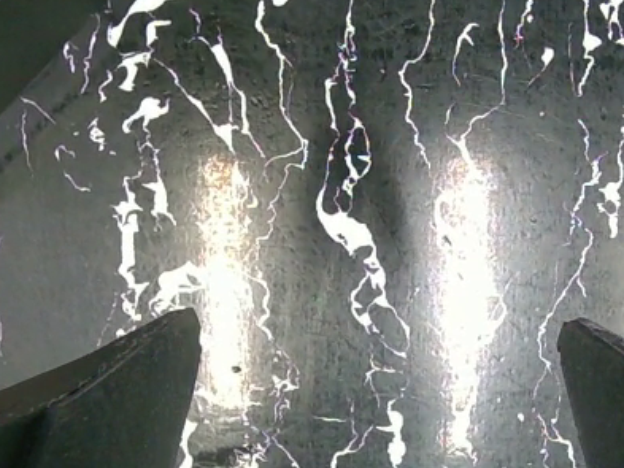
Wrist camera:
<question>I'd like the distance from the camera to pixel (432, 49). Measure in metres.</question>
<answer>It's roughly 0.275 metres from the lens.</answer>
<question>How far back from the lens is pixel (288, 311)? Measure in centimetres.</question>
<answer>The camera is 29.8 centimetres from pixel (288, 311).</answer>
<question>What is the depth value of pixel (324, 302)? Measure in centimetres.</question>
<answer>Its depth is about 29.6 centimetres.</answer>
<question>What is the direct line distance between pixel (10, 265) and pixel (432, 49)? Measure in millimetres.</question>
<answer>It's about 217 millimetres.</answer>
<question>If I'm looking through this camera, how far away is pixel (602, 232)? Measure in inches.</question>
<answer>11.1 inches from the camera.</answer>
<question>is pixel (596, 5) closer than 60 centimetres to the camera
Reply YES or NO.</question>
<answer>YES</answer>
